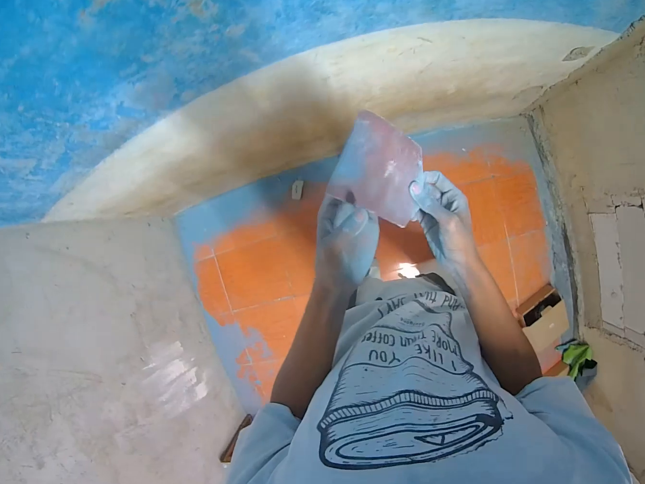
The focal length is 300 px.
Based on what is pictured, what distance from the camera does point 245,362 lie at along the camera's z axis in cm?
167.0

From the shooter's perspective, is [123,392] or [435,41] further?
[123,392]

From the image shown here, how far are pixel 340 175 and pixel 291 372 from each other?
275mm

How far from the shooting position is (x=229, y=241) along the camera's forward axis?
1.620 m

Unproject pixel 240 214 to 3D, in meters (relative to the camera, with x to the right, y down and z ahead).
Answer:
(-0.455, -0.154, 1.593)

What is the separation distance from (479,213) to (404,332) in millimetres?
1305

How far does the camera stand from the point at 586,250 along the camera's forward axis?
112.1cm

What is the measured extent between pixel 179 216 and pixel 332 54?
1370mm

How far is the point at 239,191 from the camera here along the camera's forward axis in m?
1.567

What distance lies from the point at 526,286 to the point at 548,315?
22.0cm

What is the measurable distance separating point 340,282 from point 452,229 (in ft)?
0.490

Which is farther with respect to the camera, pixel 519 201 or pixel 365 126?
pixel 519 201

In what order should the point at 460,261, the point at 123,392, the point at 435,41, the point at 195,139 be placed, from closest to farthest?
the point at 460,261 < the point at 435,41 < the point at 195,139 < the point at 123,392

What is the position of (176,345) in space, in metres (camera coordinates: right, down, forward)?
(-0.775, 0.525, 1.352)

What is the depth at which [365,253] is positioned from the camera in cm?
35.5

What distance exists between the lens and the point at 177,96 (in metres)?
0.539

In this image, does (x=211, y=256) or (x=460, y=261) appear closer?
(x=460, y=261)

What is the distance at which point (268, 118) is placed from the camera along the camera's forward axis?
82.8 cm

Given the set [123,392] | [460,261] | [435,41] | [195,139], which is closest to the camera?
[460,261]

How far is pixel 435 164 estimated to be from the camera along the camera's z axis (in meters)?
1.464

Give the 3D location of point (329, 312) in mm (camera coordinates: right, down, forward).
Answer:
(8, 88, 365)

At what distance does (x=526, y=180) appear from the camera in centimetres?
133.2

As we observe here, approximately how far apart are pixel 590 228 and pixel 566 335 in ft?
2.499
